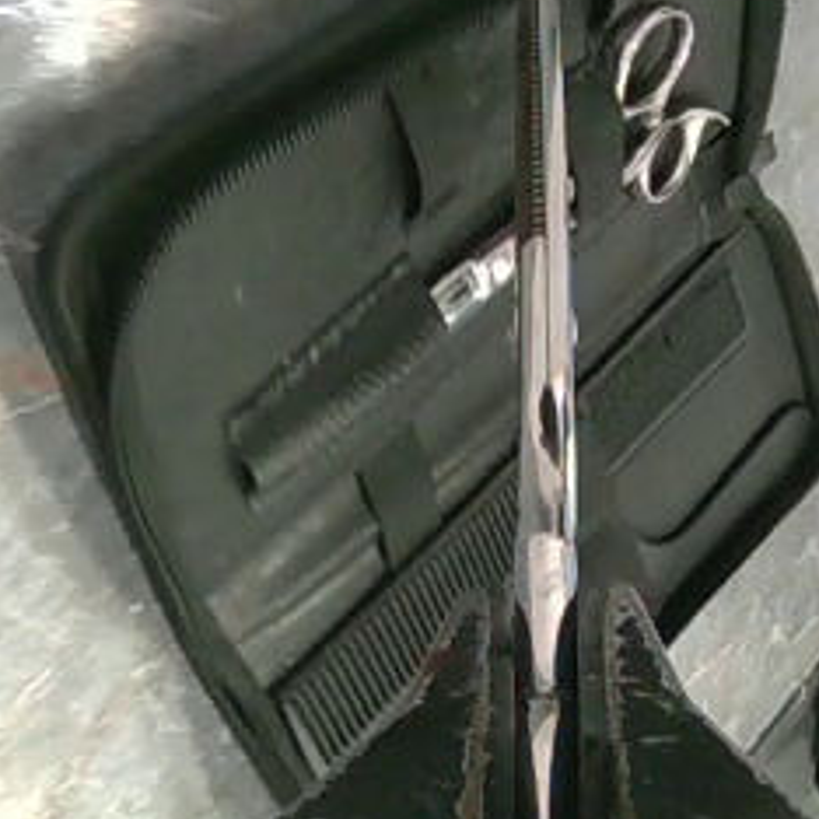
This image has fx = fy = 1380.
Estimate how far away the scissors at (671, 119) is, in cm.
34.9
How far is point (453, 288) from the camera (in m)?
0.29
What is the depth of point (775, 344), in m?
0.41
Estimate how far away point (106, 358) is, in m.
0.22
